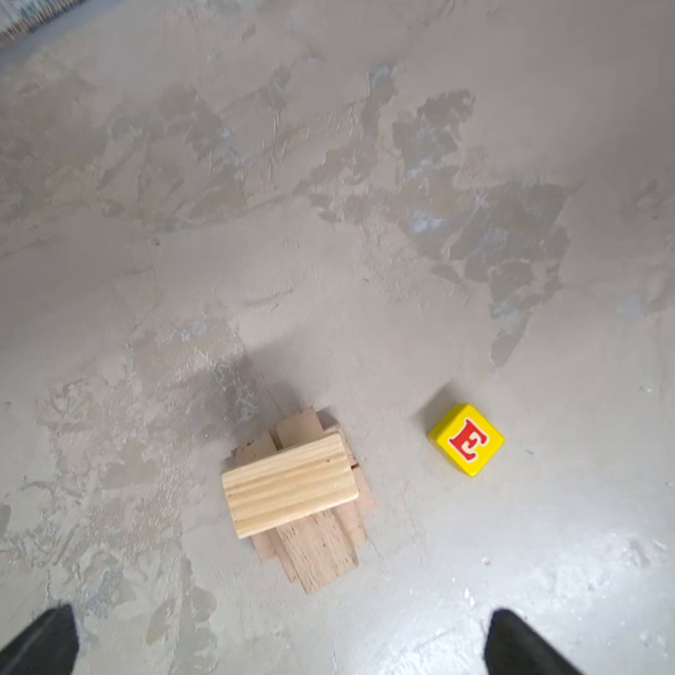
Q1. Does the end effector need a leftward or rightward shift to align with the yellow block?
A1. right

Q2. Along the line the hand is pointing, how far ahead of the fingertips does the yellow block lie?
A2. 13.8 cm

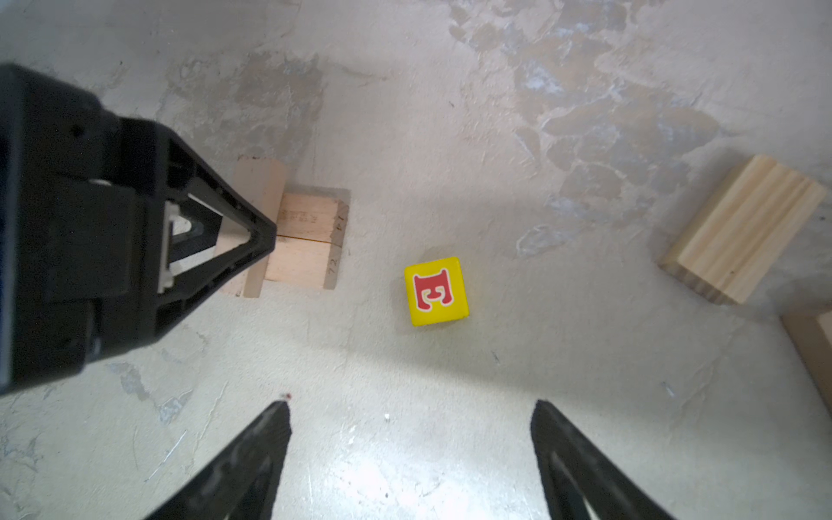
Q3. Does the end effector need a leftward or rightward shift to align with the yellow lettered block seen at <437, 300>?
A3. right

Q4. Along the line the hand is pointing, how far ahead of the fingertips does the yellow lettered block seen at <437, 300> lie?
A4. 5.8 cm

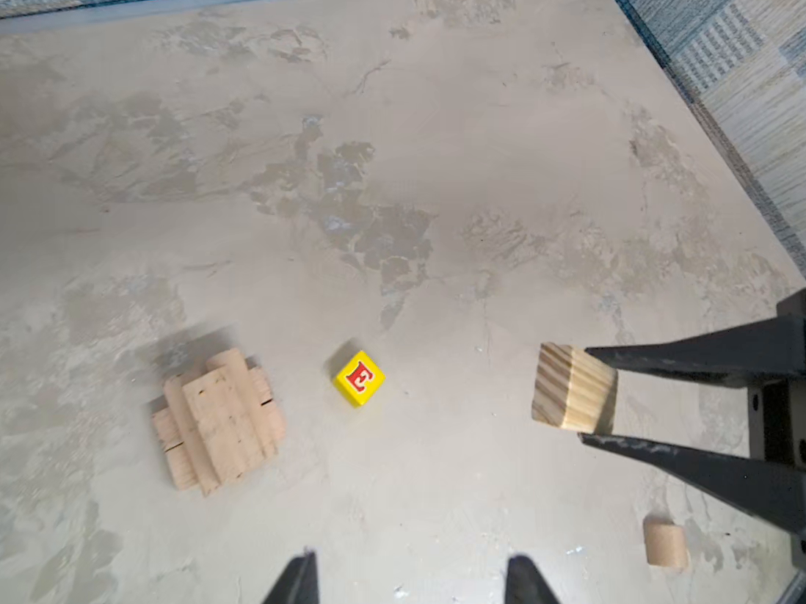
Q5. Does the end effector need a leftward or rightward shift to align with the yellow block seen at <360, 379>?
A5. left

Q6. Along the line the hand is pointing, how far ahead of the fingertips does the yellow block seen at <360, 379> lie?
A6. 23.5 cm

